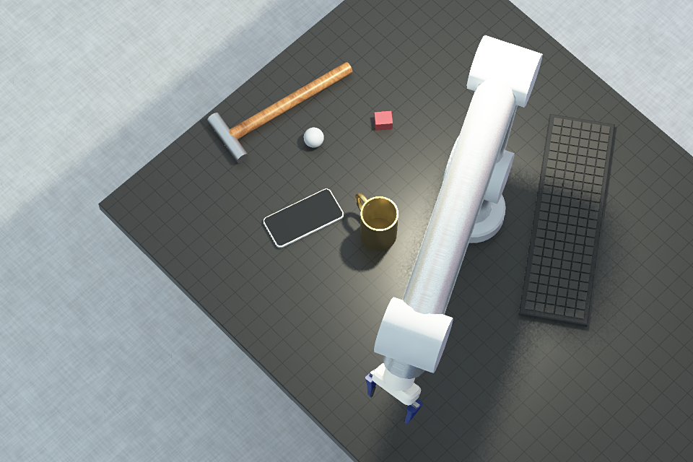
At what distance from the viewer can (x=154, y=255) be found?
132.53 inches

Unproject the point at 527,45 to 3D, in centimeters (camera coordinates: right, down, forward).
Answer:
(36.8, -37.8, 356.4)

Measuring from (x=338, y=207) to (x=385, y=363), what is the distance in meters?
0.51

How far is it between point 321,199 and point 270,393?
65.5 centimetres

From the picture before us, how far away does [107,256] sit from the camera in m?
4.03

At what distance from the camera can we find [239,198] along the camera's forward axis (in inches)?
134.54

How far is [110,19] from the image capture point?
14.081 ft

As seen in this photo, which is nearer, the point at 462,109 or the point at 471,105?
the point at 471,105

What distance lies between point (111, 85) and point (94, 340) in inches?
25.76

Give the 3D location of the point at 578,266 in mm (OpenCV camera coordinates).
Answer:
(442, 67, 3344)

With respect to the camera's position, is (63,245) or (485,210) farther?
(63,245)

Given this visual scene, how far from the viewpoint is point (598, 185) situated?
341.4 centimetres

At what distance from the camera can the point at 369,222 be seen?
3.39 metres

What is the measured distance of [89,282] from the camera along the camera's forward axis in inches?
157.57

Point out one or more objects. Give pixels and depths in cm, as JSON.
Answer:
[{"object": "mug", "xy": [377, 221], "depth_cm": 339.4}, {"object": "phone", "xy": [303, 218], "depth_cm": 339.2}]

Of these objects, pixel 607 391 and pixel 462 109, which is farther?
pixel 462 109

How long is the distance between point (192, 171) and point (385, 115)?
0.40 metres

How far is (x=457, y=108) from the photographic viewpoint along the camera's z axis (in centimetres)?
350.3
